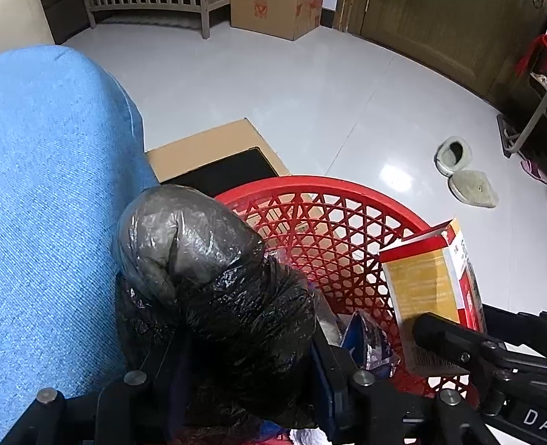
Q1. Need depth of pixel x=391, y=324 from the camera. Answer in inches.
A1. Around 9.7 inches.

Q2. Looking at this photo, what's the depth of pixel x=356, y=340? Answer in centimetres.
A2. Close to 21.5 centimetres.

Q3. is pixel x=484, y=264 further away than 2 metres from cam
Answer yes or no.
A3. no

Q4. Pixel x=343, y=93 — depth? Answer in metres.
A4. It's 1.258 metres away.

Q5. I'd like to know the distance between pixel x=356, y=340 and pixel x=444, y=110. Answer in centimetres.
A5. About 155.2 centimetres.

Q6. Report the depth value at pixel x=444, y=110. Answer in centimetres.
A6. I'd say 131.7 centimetres.

